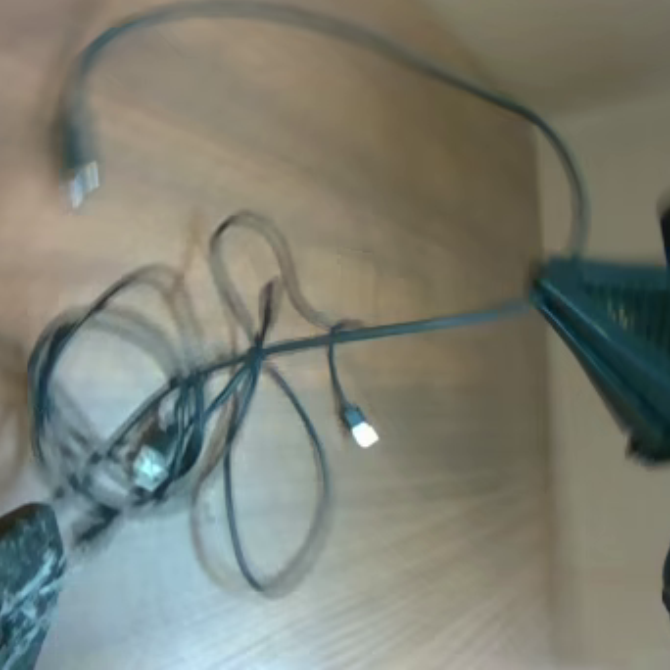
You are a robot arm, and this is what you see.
Q1. Would you say the small plug seen at <361, 428> is less than 600 millimeters from the gripper's fingertips?
A1. yes

